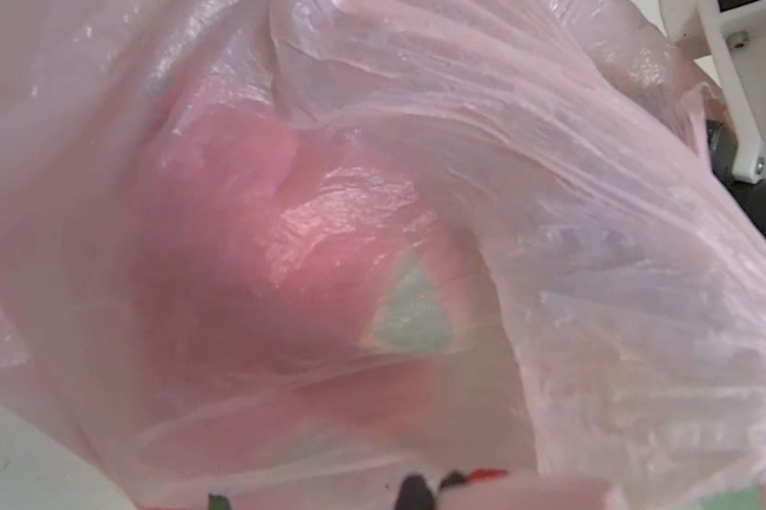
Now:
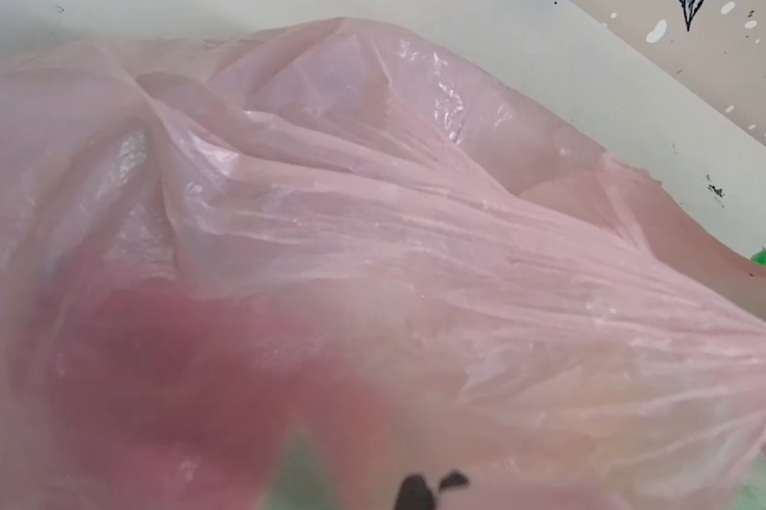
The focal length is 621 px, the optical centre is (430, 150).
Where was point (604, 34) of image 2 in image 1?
out of view
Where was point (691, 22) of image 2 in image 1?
out of view
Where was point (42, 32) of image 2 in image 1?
out of view
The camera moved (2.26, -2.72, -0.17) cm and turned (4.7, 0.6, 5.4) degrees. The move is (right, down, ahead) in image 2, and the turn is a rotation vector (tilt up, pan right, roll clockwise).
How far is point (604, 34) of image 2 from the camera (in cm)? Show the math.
Match in image 1: out of view, so can't triangulate
Depth by eye: about 65.9 cm
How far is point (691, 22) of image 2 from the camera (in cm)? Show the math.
Match in image 1: out of view, so can't triangulate
Depth by eye: about 68.6 cm
